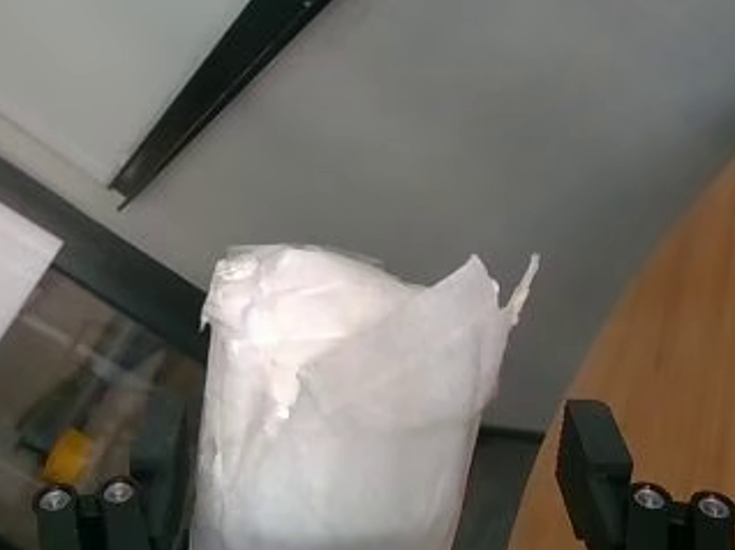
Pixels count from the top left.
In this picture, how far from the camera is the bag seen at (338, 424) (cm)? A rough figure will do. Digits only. 13
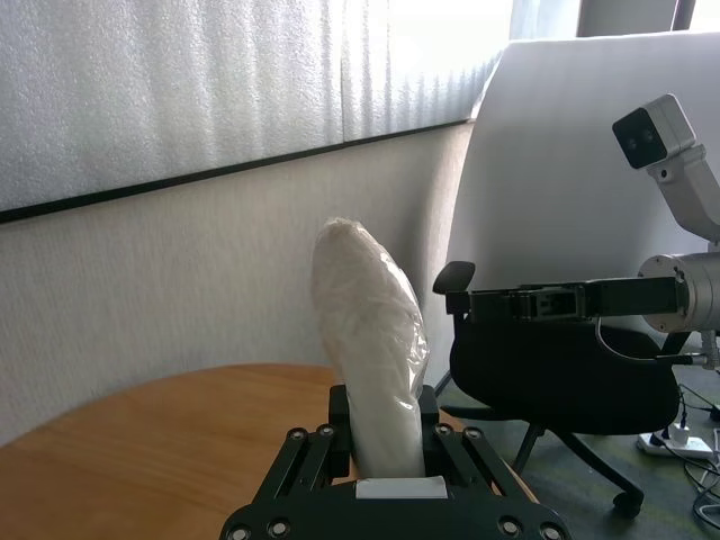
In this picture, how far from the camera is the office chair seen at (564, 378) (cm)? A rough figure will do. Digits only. 102
